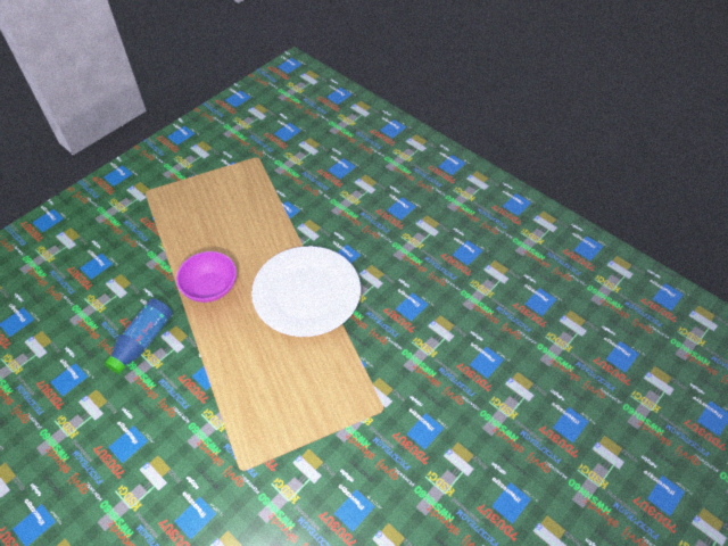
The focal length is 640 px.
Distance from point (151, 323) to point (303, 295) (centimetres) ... 26.0
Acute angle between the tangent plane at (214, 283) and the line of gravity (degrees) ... 90
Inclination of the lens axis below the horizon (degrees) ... 55
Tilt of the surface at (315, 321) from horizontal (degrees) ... 16
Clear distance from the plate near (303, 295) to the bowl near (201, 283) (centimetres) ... 3.2
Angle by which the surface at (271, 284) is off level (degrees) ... 18
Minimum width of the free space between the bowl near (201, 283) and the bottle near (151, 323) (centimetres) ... 3.4
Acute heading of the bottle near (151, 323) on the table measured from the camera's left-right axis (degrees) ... 64
